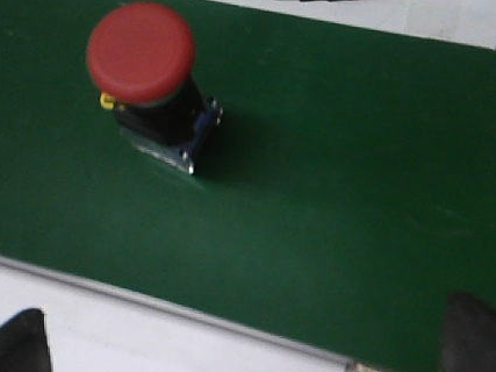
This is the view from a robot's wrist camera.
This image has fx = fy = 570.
Q: Does the TCP fall short of the red button after 0.2 m along its heading?
A: no
Q: left/right distance from the fingertips to the red button
Report lengths in m. Answer in a sentence.
A: The side-to-side move that centers the gripper on the red button is 0.036 m left.
